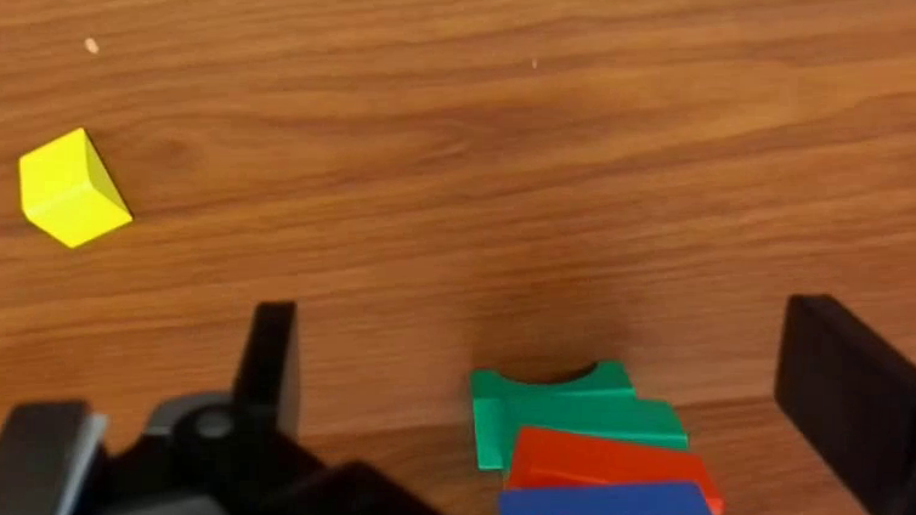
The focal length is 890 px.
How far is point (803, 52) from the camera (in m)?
0.327
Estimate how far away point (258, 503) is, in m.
0.093
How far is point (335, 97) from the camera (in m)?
0.343
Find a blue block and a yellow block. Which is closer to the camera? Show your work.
Blue block: pixel (614, 507), depth ≈ 26.6 cm
Yellow block: pixel (73, 207), depth ≈ 34.2 cm
Comparison: 26.6 < 34.2
Closer to the camera: blue block
